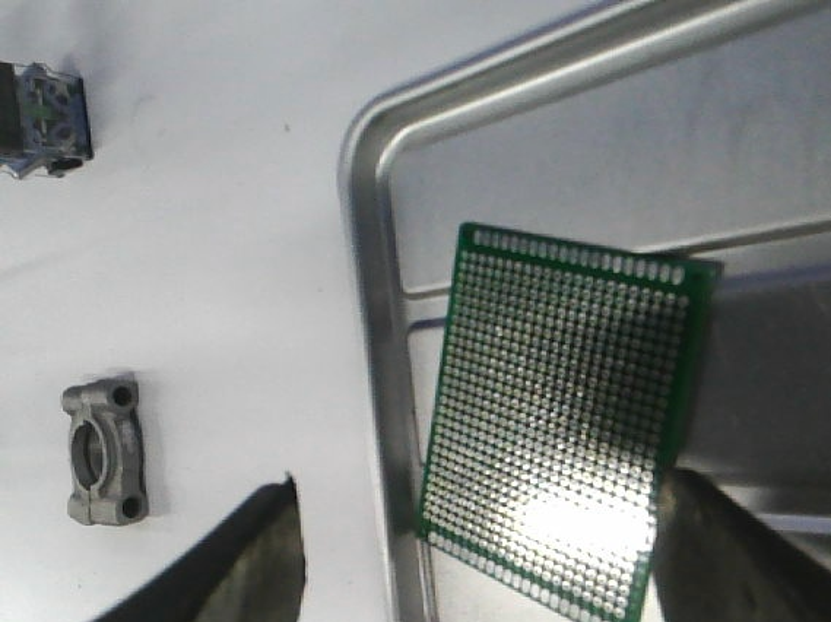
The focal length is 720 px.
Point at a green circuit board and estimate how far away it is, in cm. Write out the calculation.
Pixel: (573, 339)
Opposite edges: (514, 587), (590, 246)
Span in pixels = √((590 - 514)² + (587 - 246)²) = 349 px
True span ≈ 7.9 cm
Depth = focal length × true span / span in pixels = 720 × 7.9 / 349 = 16.3 cm
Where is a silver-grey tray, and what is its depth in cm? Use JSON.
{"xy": [754, 135], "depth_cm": 12.9}
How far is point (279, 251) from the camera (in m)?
0.215
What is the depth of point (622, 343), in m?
0.145
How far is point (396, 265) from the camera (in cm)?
18.3
